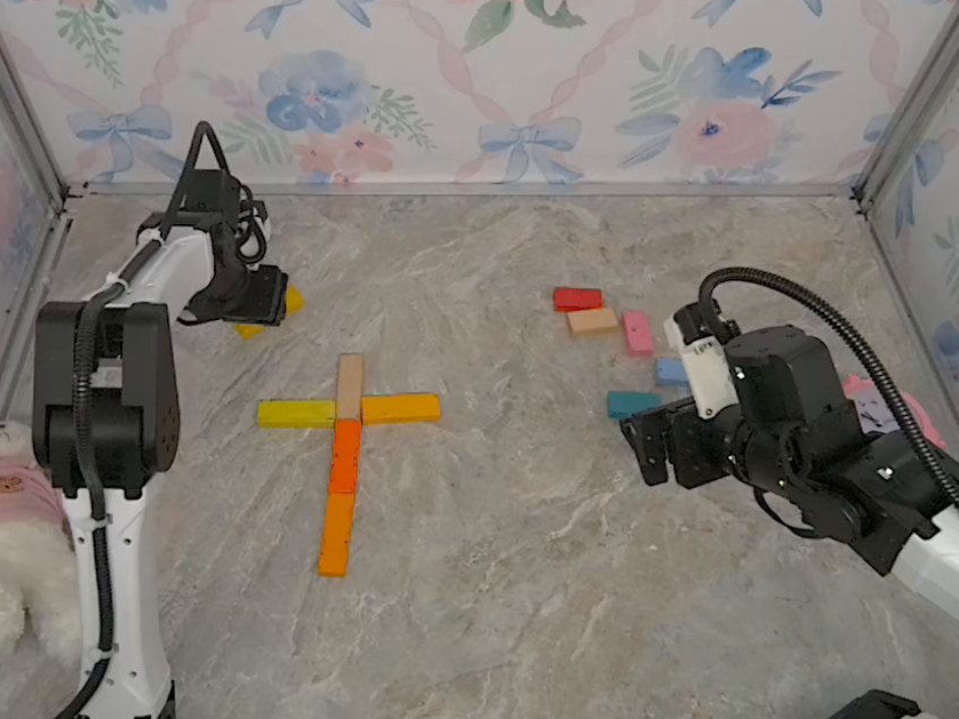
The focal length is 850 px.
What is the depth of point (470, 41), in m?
1.081
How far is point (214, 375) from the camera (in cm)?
103.4
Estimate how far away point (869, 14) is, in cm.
104.7
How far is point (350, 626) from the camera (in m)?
0.849
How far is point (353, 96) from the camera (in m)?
1.146
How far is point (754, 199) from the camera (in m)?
1.220
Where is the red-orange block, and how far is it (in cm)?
(344, 453), 96.7 cm
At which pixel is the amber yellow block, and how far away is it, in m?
(374, 410), 0.989 m
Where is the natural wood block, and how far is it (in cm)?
(350, 377), 101.7 cm
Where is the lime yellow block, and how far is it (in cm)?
(266, 414), 98.3 cm
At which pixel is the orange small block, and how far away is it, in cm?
(336, 544), 89.6 cm
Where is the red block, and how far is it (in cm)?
(566, 298), 111.1 cm
